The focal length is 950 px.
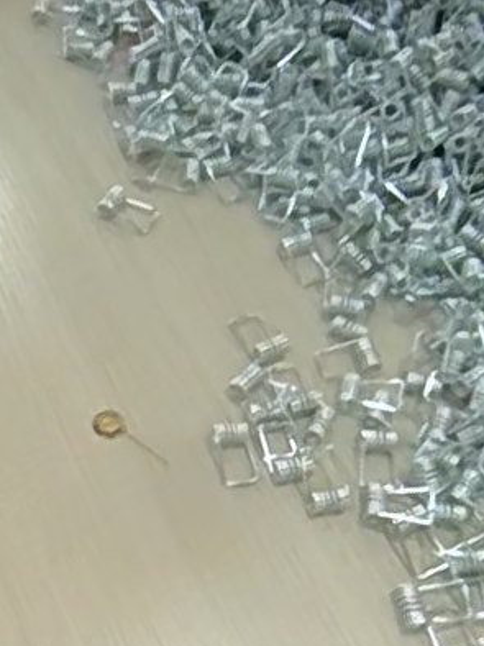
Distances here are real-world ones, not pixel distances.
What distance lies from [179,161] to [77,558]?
0.188 meters

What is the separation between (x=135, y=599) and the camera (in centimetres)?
29.7

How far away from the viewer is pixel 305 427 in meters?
0.347

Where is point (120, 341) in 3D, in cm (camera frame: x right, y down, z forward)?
(-4.6, 0.7, 35.8)

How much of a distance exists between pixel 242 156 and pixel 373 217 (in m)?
0.062

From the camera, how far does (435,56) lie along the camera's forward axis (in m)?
0.434

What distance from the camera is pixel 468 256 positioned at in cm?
39.9

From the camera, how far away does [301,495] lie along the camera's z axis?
333 mm

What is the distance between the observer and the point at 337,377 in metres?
0.366

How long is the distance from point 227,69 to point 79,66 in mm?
69

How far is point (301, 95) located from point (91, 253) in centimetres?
12.7

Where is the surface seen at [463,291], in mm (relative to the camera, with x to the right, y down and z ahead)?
(85, -12, 391)

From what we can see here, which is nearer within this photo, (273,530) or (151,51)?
(273,530)

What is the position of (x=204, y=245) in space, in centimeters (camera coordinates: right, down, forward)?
(-1.6, -3.2, 40.1)

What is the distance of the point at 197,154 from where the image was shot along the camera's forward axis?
0.421 metres

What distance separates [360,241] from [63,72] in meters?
0.161

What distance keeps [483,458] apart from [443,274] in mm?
81

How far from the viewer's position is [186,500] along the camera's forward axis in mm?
325

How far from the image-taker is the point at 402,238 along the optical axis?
1.326 feet
